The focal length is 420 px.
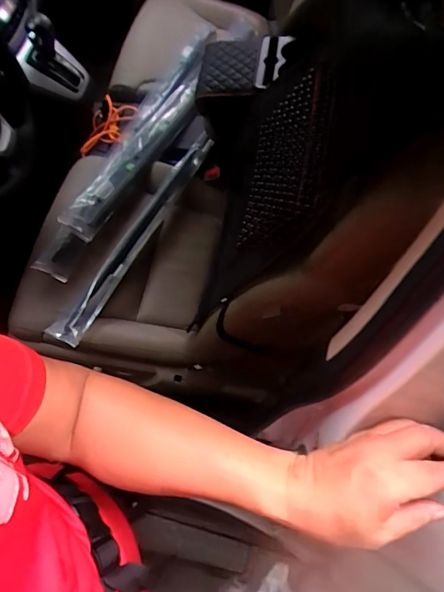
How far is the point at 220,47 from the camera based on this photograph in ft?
3.012

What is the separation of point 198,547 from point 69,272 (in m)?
0.949

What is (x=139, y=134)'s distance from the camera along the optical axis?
103.2cm

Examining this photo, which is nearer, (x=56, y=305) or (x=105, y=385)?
(x=105, y=385)

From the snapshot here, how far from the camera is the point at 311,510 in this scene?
323mm

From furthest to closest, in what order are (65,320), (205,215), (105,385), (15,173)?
(205,215)
(65,320)
(15,173)
(105,385)

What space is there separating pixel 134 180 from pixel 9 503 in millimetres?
806

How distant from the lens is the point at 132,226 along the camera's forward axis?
0.941 metres

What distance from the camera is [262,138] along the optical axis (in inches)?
29.93

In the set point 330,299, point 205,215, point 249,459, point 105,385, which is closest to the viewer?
point 249,459

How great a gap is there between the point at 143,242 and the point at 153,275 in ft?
0.245

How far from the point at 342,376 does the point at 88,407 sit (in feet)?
0.770

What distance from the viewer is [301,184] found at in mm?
592

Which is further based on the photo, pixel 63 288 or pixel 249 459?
pixel 63 288

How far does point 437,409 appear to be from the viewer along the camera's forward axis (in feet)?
1.141

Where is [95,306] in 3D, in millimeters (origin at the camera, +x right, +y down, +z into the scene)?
(-254, 22, 852)

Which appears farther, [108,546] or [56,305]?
[56,305]

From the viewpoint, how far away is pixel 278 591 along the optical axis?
0.411 metres

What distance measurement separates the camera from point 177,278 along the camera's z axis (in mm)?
946

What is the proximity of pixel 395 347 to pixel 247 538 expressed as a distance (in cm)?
117.9

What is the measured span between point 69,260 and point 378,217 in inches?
25.48

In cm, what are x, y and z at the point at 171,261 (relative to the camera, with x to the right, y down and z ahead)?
(-11.3, -7.8, 95.0)

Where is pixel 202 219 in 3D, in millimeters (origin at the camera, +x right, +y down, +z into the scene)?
(-47, -183, 1018)
